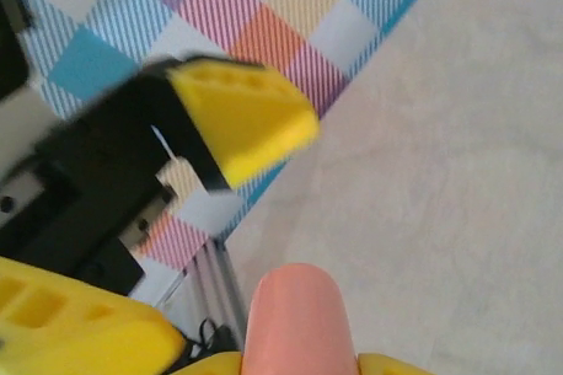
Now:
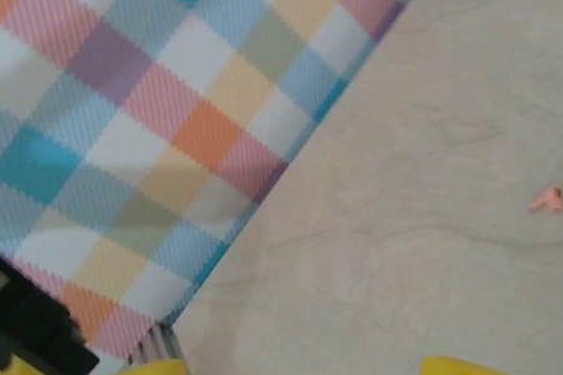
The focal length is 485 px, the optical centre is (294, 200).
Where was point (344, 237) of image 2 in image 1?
[405, 155]
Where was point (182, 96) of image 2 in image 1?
[240, 1]
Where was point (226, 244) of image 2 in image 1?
[282, 161]
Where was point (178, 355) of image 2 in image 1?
[230, 271]
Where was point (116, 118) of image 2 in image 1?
[171, 24]
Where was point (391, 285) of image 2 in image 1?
[453, 206]
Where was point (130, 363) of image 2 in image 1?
[184, 275]
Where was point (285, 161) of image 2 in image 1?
[349, 75]
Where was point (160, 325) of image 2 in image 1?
[213, 241]
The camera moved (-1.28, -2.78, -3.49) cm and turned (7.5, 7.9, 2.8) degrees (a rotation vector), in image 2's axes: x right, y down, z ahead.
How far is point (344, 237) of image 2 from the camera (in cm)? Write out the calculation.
Same point in image 1: (405, 155)
Lens distortion: small
Corrected for the turn = (405, 155) rotated by (-7.5, -7.9, -2.8) degrees = (335, 215)
Shift in y = 215 - 237 = -22 px
Pixels from centre = 215 - 200 = 15 px
Depth = (focal length * move down - pixels from centre * move ahead) / shift = (485 * (-2.78) - 15 * (-3.49)) / (-22) = (-1348.3 - (-52.35)) / (-22) = -1295.95 / (-22) = 58.9 cm
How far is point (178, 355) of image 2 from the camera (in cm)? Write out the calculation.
Same point in image 1: (230, 271)
Lens distortion: small
Corrected for the turn = (230, 271) rotated by (-7.5, -7.9, -2.8) degrees = (163, 346)
Shift in x = 163 - 178 = -15 px
Pixels from centre = 163 - 294 = -131 px
Depth = (focal length * move right - pixels from centre * move ahead) / shift = (485 * (-1.28) - (-131) * (-3.49)) / (-15) = (-620.8 - 457.19) / (-15) = -1077.99 / (-15) = 71.9 cm
